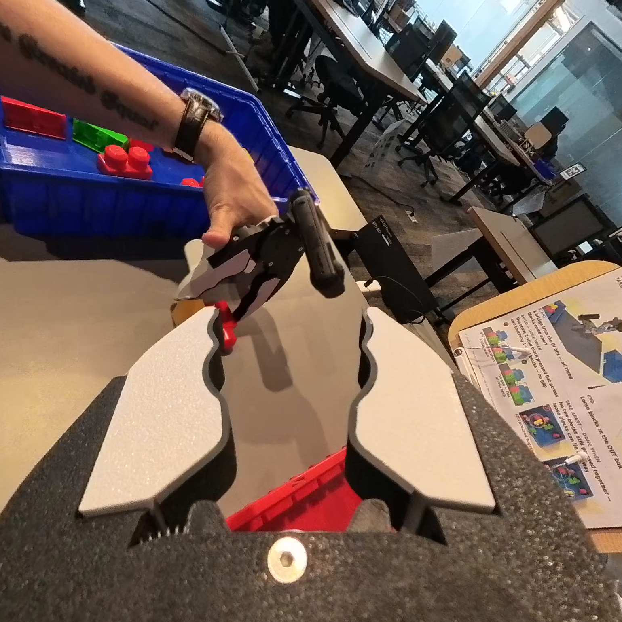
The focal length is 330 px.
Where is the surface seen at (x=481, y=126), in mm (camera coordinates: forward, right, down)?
(3837, 1879, -2031)

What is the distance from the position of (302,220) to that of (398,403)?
11.61 inches

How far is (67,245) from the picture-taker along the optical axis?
378 millimetres

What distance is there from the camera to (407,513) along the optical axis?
0.209ft

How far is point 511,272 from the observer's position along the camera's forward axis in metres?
1.58

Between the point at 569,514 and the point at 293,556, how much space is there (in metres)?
0.05

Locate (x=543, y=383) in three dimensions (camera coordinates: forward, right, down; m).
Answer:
(0.451, 0.314, 0.100)

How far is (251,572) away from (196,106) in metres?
0.38

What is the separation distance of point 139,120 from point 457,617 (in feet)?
1.30

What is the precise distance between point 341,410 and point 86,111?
0.45 m

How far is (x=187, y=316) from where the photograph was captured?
389mm

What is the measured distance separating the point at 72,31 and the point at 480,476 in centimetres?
40.3

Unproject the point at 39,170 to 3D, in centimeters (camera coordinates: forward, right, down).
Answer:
(29.5, -24.8, -12.7)

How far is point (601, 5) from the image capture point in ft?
17.17

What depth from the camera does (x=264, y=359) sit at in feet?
1.48

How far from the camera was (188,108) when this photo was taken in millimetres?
324

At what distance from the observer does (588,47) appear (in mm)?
5430

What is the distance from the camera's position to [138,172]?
474 millimetres
